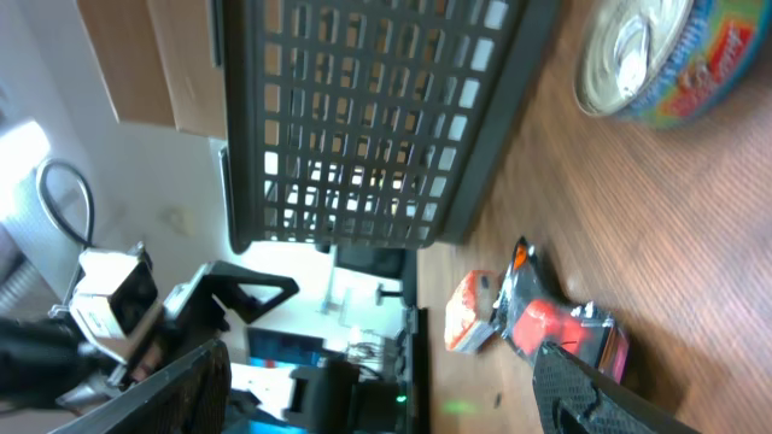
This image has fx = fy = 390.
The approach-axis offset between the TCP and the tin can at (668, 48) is 9 cm.
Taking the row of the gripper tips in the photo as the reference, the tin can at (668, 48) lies above it.
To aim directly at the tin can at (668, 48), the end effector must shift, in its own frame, up.
